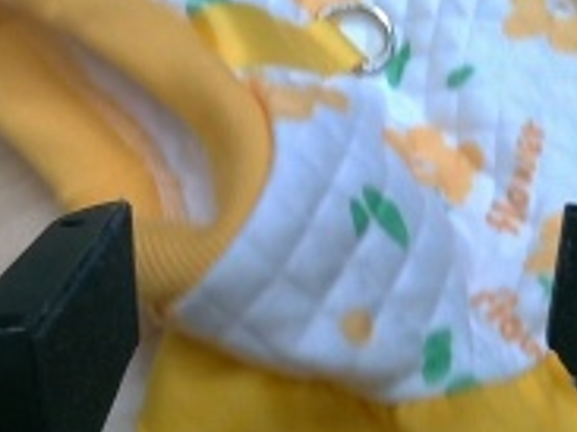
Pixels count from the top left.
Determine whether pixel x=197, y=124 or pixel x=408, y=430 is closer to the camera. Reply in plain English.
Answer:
Closer: pixel x=408, y=430
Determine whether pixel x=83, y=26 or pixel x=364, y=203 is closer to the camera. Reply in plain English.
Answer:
Closer: pixel x=364, y=203
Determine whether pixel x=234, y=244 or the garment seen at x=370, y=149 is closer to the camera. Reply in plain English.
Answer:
Closer: pixel x=234, y=244
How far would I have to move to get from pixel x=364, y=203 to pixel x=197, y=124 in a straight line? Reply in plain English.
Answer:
Roughly 40 millimetres in a straight line.
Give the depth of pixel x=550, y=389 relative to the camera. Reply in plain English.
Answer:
137 millimetres, roughly.
